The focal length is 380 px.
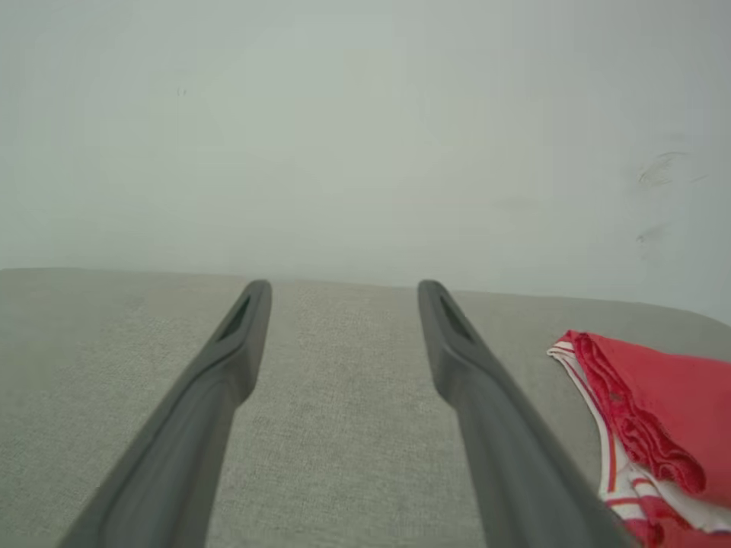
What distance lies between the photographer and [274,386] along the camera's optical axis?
300mm

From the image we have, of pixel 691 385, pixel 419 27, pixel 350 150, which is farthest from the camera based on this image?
pixel 350 150

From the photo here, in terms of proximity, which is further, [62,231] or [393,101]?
[62,231]

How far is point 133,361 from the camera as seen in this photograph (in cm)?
32.7

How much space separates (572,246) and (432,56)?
1.196ft

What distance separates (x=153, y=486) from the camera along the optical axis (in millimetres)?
54

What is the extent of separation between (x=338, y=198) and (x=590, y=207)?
0.40 m

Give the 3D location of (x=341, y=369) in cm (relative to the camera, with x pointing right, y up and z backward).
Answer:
(-2.1, -8.1, -31.7)

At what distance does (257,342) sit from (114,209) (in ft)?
2.64

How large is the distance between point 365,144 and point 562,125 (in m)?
0.29

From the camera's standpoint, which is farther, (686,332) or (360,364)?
(686,332)

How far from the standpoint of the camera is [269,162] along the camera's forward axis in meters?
0.63

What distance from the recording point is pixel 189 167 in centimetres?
65.3

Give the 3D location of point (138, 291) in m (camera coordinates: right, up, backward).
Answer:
(-0.300, -0.022, -0.469)

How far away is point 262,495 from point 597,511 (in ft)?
0.70

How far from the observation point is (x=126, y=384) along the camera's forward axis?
299 mm

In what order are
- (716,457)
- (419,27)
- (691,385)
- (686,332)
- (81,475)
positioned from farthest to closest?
(419,27)
(686,332)
(691,385)
(81,475)
(716,457)

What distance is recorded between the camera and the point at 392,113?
1.871ft

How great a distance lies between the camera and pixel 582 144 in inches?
21.66

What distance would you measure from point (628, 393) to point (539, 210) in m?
0.40

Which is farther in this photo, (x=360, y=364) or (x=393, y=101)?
(x=393, y=101)

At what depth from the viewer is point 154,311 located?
0.41m

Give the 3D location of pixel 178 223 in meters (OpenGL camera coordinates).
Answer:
(-0.366, 0.100, -0.702)
